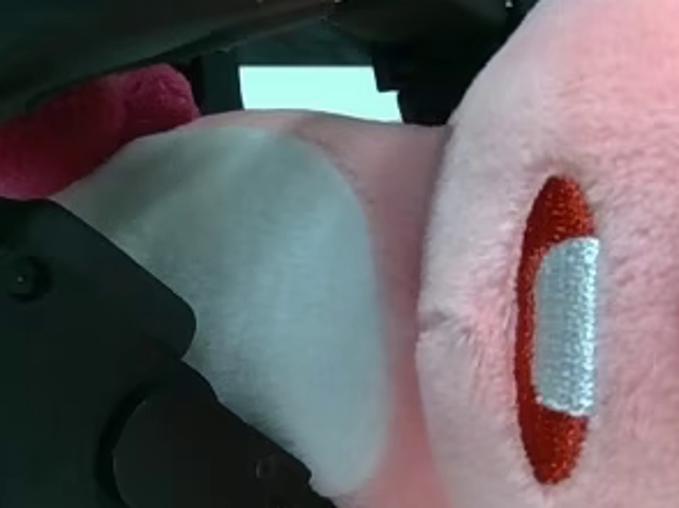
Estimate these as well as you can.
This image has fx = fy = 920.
the depth at the surface at (398,333)? Spell it out.
ninety-seven millimetres

Depth reading at the surface at (446,347)? Spell it out.
seventy-eight millimetres

what is distance of the surface at (183,372) to the camera
Spell it out.
ninety-nine millimetres

Between the surface at (453,375) and the surface at (398,333), what's the distance? Spell it out.
twenty millimetres

In this picture, how far from the camera is the surface at (400,428)? Spell it out.
ninety-eight millimetres

Quick one: depth of the surface at (453,375)? Spell it out.
seventy-eight millimetres

Would you say the surface at (165,289) is behind the surface at (633,481), depth-wise, from the camera's view? (Y/N)
Y

